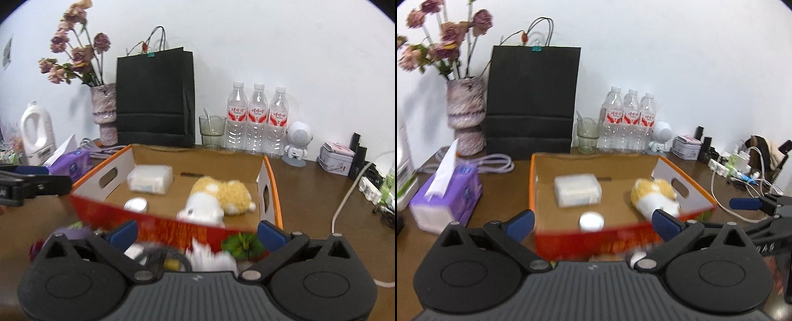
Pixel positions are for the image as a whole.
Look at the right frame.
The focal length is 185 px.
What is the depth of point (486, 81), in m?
0.456
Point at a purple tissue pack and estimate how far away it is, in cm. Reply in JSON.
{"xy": [446, 195], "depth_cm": 21.3}
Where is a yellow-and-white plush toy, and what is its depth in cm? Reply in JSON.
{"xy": [656, 197], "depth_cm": 32.6}
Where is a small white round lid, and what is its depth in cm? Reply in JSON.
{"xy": [591, 221], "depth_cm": 30.3}
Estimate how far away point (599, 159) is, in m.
0.436
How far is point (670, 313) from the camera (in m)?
0.035
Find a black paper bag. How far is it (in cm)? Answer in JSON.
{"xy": [532, 104], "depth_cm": 46.3}
